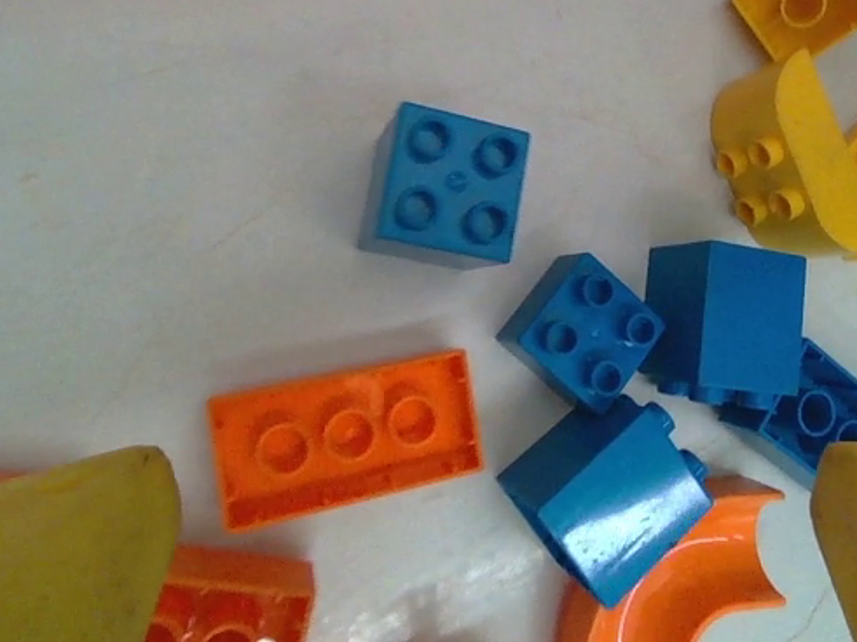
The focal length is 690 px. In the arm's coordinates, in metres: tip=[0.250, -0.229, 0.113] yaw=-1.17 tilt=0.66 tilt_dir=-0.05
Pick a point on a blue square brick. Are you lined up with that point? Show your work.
Blue square brick: at (728, 300)
Where the gripper would land, going straight down: (386, 409)
Gap right in the picture ≈ 0.086 m
Gap up in the picture ≈ 0.026 m
Picture right, in the arm's axes = (cos(yaw), sin(yaw)) = (cos(-1.17), sin(-1.17)) = (0.390, -0.921)
Picture up, in the arm's axes = (-sin(yaw), cos(yaw)) = (0.921, 0.390)
Move = gap right × picture right + gap up × picture up = 0.086 × (0.390, -0.921) + 0.026 × (0.921, 0.390) = (0.057, -0.069) m
Target = tip + move = (0.250, -0.229) + (0.057, -0.069) = (0.307, -0.298) m
Length of the move = √(0.057² + (-0.069)²) = 0.089 m
Lined up (within 0.02 m)? 0.089 ≥ 0.02, so no
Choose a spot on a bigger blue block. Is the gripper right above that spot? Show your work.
Bigger blue block: at (833, 409)
Where the gripper would land, going straight down: (386, 409)
Gap right in the picture ≈ 0.128 m
Gap up in the picture ≈ -0.004 m
Picture right, in the arm's axes = (cos(yaw), sin(yaw)) = (cos(-1.17), sin(-1.17)) = (0.390, -0.921)
Picture up, in the arm's axes = (-sin(yaw), cos(yaw)) = (0.921, 0.390)
Move = gap right × picture right + gap up × picture up = 0.128 × (0.390, -0.921) + (-0.004) × (0.921, 0.390) = (0.046, -0.119) m
Target = tip + move = (0.250, -0.229) + (0.046, -0.119) = (0.296, -0.348) m
Length of the move = √(0.046² + (-0.119)²) = 0.128 m
Lined up (within 0.02 m)? 0.128 ≥ 0.02, so no
